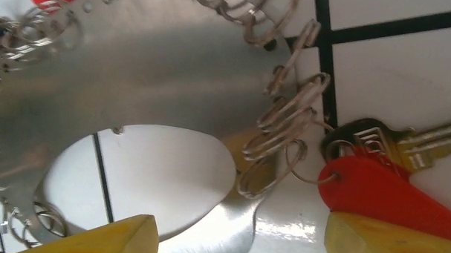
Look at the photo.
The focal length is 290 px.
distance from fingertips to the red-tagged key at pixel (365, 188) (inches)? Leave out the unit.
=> 1.5
